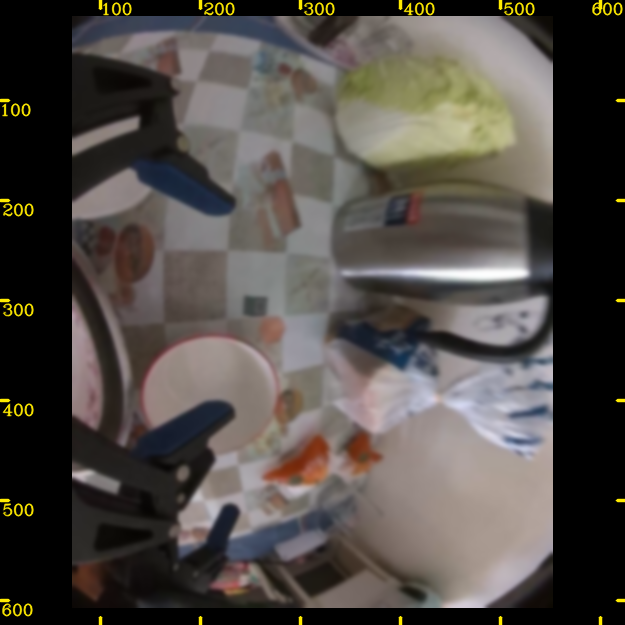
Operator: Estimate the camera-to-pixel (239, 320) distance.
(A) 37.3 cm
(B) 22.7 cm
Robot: B
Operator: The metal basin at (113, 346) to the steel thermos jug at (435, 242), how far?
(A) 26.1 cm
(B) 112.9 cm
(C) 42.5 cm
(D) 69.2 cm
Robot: A
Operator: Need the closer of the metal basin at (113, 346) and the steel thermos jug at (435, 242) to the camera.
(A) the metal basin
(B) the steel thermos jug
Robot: A
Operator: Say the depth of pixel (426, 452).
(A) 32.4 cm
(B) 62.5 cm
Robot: A
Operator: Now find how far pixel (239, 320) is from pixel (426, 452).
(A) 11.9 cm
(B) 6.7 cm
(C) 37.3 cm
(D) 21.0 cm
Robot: C
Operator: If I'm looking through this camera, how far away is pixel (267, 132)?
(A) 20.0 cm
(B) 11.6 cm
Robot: A
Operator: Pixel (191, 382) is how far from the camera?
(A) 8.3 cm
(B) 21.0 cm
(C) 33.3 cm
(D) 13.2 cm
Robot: B
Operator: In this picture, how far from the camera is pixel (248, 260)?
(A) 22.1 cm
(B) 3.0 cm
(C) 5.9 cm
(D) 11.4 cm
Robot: A
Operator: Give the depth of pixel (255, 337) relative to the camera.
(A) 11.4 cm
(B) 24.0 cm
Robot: B
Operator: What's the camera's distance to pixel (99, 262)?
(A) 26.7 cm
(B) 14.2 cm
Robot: B
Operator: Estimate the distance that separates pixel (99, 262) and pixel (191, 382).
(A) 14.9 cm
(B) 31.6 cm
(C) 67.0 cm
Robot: A
